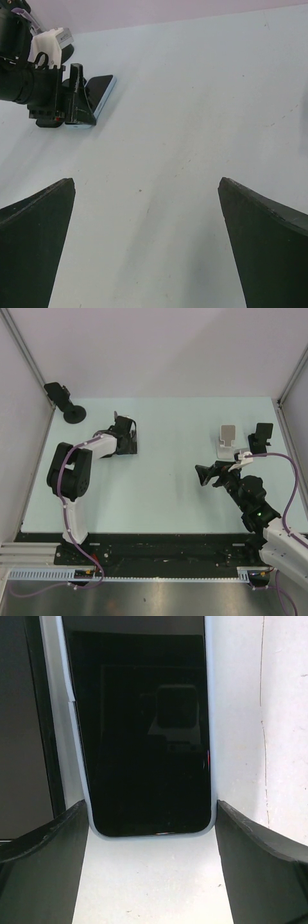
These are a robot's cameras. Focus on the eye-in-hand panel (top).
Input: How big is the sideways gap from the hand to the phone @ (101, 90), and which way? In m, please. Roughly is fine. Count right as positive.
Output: -0.10
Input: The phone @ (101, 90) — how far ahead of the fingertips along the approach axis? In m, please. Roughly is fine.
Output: 0.37
